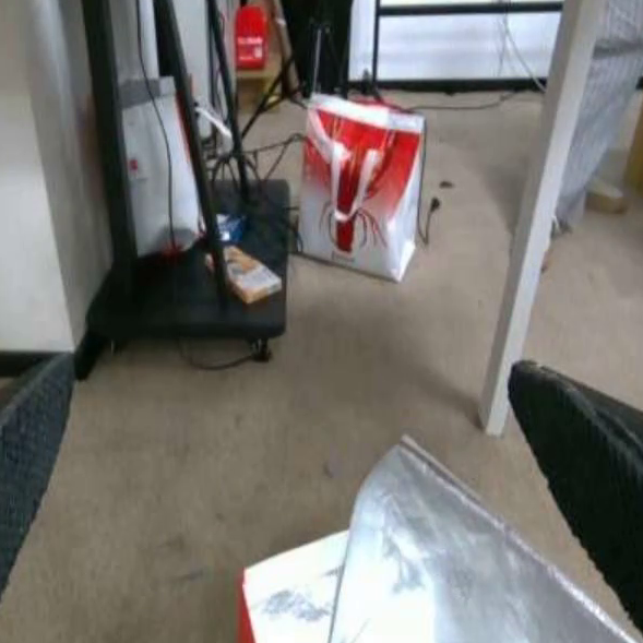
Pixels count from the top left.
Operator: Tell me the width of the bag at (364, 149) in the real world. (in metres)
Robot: 0.3
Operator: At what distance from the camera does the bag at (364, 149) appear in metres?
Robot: 1.3
